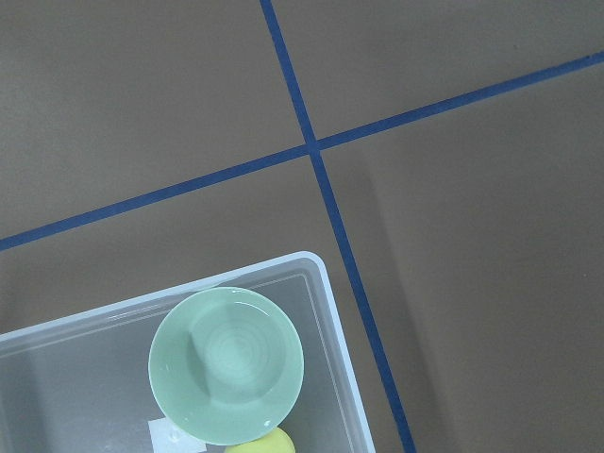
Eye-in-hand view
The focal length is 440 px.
distance from camera to the point at <361, 210> (cm): 39.3
depth at the point at <479, 337> (cm): 38.2
the point at <148, 322> camera range (cm): 38.5
